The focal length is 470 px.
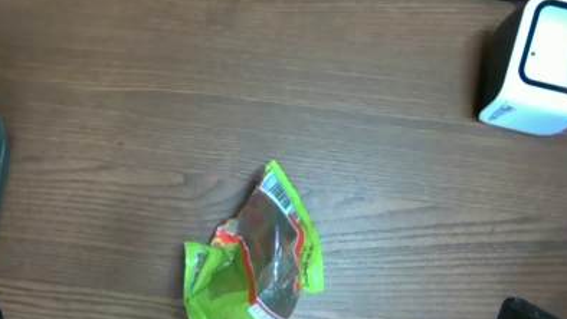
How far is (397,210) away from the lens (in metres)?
0.497

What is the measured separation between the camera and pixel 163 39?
1.669 ft

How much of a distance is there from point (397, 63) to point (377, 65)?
0.077ft

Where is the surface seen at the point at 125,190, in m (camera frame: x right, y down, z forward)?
(-0.161, 0.031, 0.463)

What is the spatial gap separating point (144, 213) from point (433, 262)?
0.297 meters

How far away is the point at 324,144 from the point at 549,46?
0.781ft

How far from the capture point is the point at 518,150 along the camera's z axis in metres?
0.532

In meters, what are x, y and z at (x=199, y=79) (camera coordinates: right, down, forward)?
(-0.093, -0.087, 0.503)

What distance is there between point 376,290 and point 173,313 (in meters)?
0.201

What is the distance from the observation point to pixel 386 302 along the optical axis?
18.59 inches

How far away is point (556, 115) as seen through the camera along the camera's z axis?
490mm

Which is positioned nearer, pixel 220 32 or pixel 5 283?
pixel 5 283

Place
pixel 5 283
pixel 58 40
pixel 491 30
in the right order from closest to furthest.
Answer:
pixel 5 283 < pixel 58 40 < pixel 491 30

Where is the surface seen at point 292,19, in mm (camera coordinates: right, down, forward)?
(9, -160, 535)

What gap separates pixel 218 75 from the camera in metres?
0.507

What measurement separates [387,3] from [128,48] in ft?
0.991

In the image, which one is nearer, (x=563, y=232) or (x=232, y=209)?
(x=232, y=209)

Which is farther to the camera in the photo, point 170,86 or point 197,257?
point 170,86

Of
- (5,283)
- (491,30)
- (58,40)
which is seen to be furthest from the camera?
(491,30)

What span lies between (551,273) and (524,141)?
142 millimetres

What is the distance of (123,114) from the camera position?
48.2cm

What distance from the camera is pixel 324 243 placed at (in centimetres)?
47.8

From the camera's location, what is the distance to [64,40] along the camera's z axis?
49.3cm
